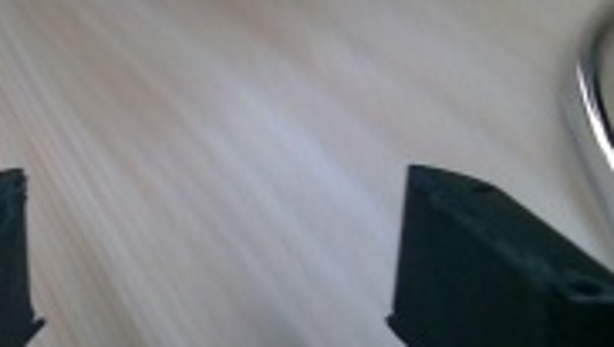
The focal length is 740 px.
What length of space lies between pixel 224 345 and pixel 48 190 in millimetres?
45

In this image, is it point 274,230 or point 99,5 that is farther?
point 99,5

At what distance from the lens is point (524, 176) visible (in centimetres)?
15.2

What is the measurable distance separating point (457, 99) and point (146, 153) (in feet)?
0.213

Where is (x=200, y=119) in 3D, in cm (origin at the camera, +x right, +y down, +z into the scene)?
(-2.2, -1.1, 14.9)

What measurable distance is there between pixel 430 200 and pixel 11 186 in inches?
1.97

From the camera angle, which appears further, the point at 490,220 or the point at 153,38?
the point at 153,38

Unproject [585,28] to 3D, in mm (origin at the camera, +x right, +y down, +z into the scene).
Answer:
(59, -32, 177)

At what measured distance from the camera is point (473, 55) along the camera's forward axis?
0.169 m

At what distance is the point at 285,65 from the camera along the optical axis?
0.160m

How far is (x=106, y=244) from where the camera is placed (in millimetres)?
131

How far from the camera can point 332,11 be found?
0.561 ft

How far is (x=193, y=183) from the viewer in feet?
0.462

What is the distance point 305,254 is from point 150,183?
0.032m

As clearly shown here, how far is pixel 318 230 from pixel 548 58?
6.7cm

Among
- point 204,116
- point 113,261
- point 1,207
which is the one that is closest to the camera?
point 1,207

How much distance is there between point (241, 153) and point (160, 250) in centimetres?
2.7

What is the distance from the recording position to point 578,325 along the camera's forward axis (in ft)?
0.239

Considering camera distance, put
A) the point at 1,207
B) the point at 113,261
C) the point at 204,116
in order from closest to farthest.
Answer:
the point at 1,207, the point at 113,261, the point at 204,116

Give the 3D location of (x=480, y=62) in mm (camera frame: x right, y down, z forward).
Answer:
(36, -24, 168)

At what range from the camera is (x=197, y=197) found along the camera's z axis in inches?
5.48

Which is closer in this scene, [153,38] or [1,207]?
[1,207]

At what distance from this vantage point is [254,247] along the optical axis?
0.135m
